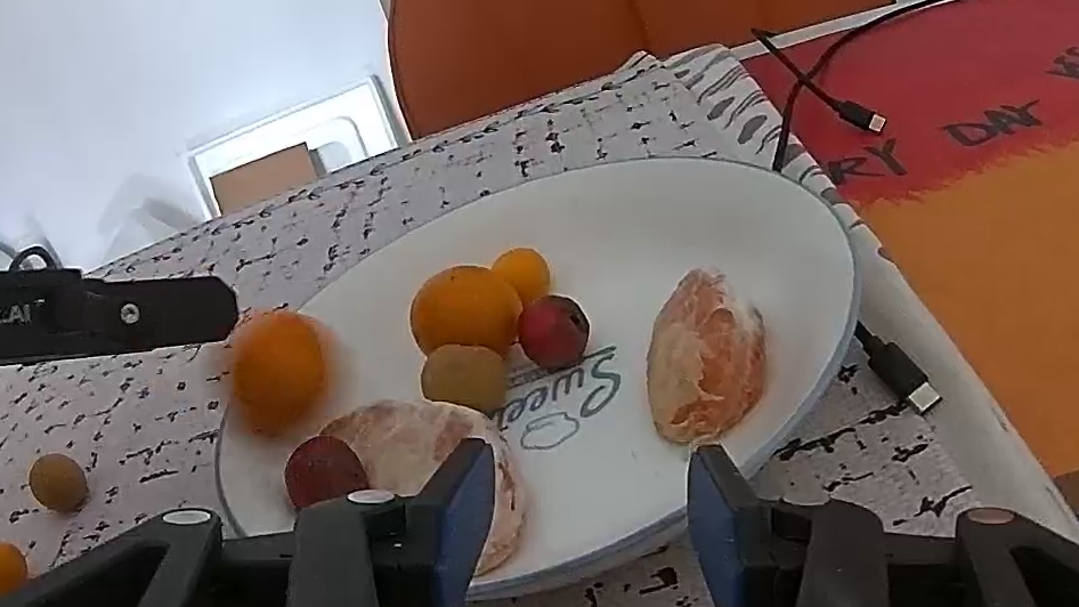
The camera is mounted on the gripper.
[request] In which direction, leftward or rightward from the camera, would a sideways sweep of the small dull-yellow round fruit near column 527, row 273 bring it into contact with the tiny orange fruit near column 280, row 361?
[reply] leftward
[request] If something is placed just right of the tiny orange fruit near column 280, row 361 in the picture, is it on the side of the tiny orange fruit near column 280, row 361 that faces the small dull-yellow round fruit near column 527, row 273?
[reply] yes
